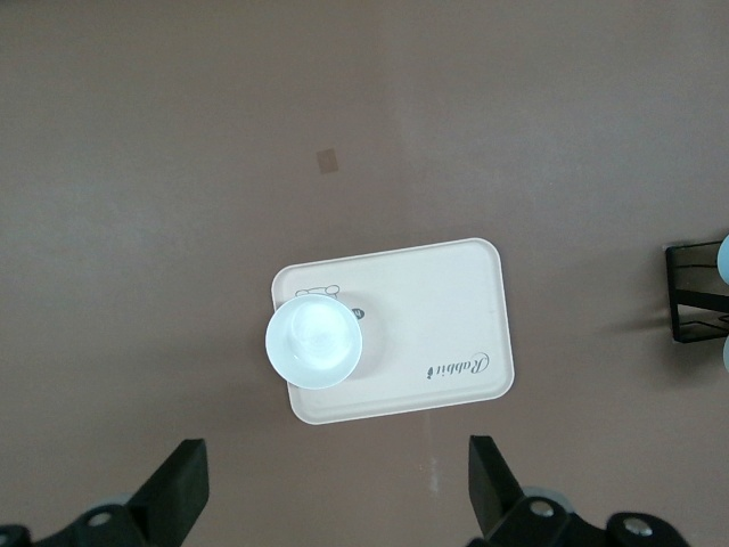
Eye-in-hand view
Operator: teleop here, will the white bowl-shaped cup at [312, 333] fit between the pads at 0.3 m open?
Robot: Yep.
